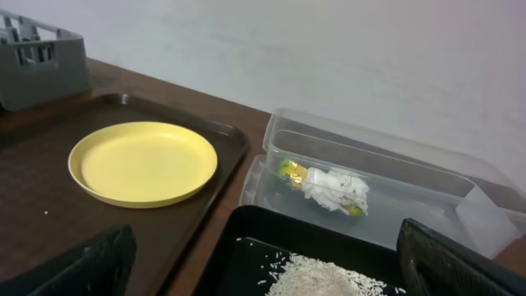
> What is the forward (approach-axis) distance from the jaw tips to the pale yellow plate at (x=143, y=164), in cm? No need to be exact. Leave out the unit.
26
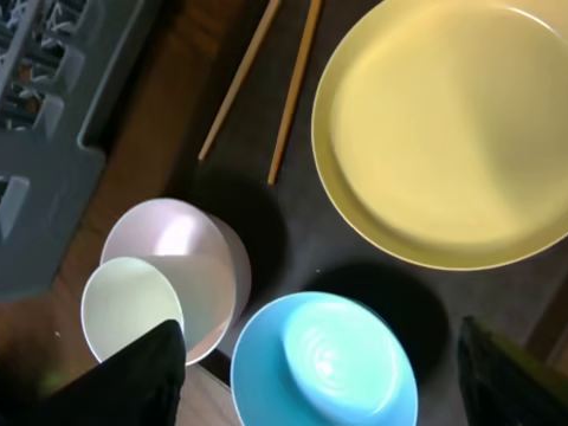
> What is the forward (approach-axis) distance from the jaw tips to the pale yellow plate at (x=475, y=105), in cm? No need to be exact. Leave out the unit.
18
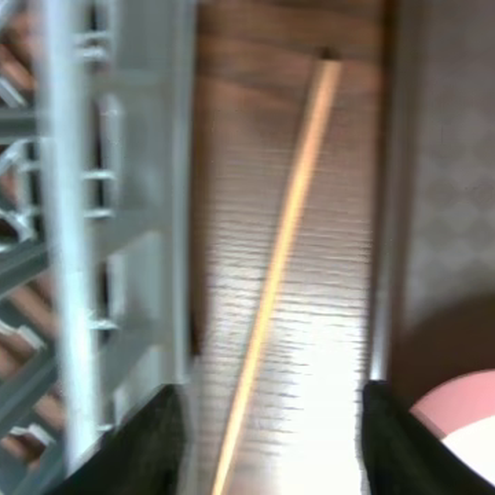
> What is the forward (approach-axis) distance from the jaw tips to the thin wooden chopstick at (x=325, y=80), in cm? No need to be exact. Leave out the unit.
12
